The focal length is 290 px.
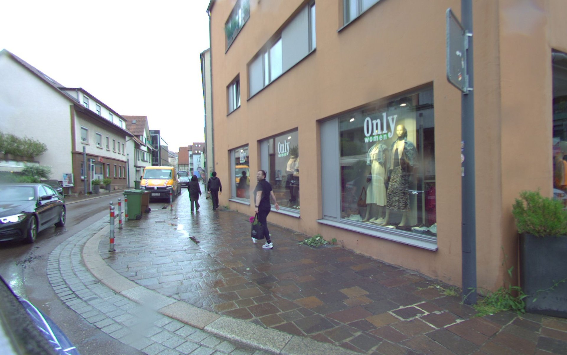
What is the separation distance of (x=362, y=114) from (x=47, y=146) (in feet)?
87.1

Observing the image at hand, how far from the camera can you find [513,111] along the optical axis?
3231mm

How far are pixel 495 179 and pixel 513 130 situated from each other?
535mm

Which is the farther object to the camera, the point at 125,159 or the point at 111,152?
the point at 125,159

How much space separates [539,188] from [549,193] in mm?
111

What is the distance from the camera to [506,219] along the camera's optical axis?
3.21 meters

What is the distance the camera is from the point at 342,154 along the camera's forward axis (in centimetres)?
614

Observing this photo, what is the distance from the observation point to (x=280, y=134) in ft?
28.7

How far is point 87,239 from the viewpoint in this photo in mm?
7423

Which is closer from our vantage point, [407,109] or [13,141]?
[407,109]

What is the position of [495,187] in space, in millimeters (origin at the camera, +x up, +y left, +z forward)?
(-120, -2432, 3312)

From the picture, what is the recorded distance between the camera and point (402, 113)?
5.50 m

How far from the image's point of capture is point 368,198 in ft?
23.3

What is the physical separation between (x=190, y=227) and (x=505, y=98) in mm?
11862

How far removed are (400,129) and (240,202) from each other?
8344 millimetres

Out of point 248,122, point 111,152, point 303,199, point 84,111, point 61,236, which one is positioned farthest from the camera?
point 111,152

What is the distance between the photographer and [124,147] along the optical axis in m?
38.1

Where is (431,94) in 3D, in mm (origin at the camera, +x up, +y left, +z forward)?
(1061, -2033, 3927)

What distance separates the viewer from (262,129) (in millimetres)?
9693

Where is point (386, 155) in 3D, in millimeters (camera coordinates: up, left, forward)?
(392, -2081, 5729)

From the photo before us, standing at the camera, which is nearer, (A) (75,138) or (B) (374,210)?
(B) (374,210)

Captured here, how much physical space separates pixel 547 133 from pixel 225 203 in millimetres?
12342

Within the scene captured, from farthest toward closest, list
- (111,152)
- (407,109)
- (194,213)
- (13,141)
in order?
1. (111,152)
2. (13,141)
3. (194,213)
4. (407,109)
